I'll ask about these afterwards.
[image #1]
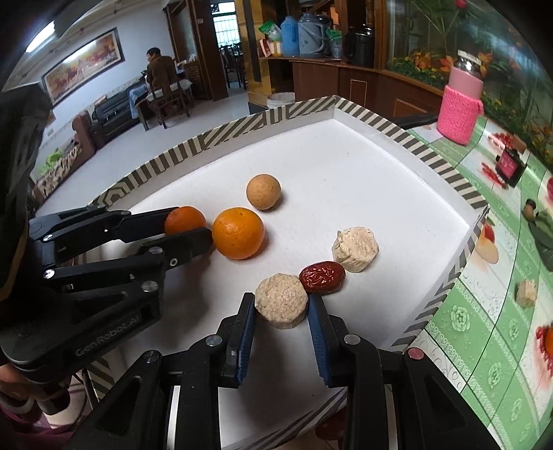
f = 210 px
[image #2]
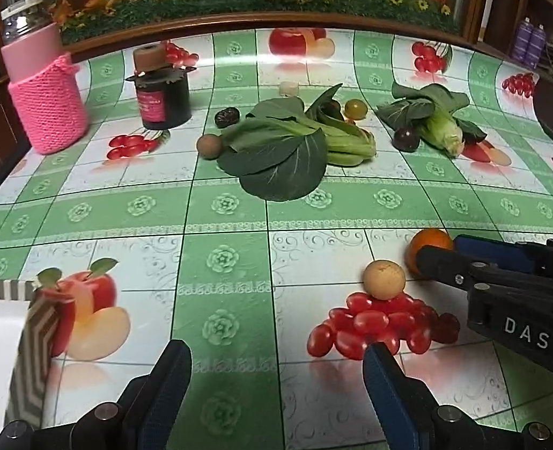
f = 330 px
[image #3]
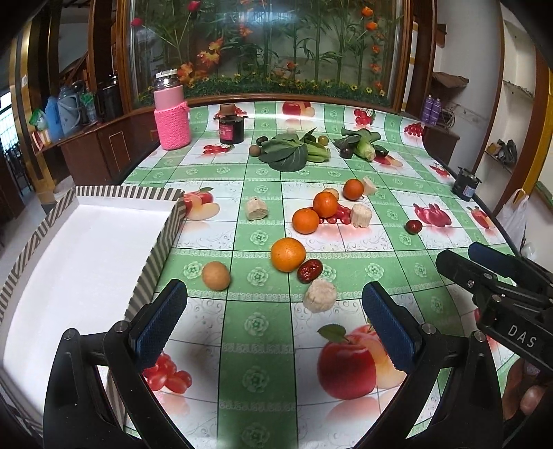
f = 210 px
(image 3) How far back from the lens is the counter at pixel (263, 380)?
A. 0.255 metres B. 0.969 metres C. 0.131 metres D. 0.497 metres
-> C
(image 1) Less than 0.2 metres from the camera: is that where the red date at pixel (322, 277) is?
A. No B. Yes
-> B
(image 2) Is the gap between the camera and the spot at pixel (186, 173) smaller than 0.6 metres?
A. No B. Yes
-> B
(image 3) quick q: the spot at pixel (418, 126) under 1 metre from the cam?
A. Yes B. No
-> A
